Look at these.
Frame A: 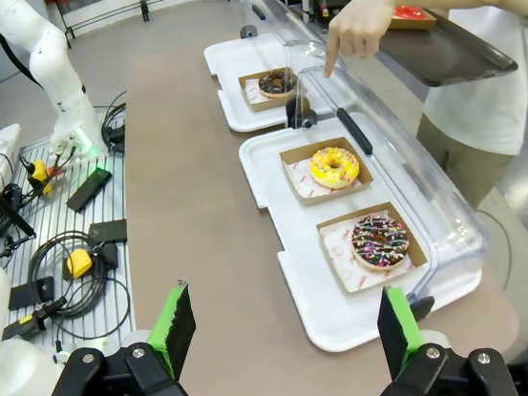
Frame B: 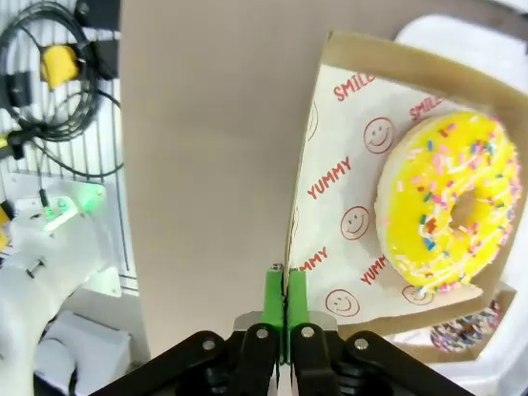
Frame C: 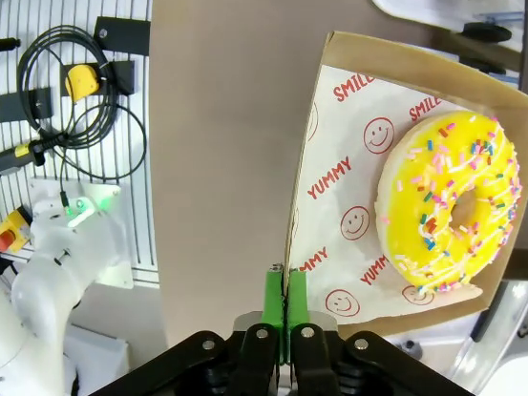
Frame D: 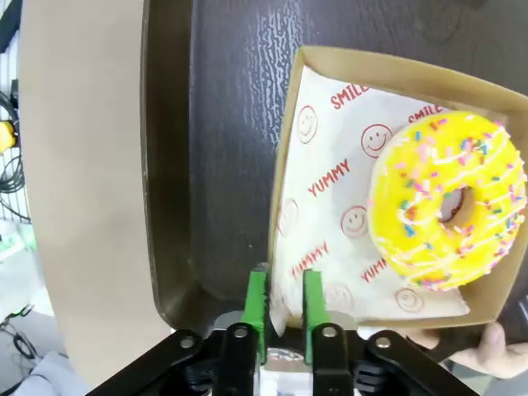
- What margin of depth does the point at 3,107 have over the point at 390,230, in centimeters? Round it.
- 42 cm.
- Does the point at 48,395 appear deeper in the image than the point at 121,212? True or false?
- True.
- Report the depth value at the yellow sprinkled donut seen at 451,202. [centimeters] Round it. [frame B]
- 14 cm.
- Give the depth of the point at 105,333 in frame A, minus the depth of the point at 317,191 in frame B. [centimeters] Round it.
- 50 cm.
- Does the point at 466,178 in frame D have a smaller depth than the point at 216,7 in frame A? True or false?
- True.
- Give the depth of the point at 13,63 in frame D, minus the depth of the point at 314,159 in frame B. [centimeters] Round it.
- 40 cm.
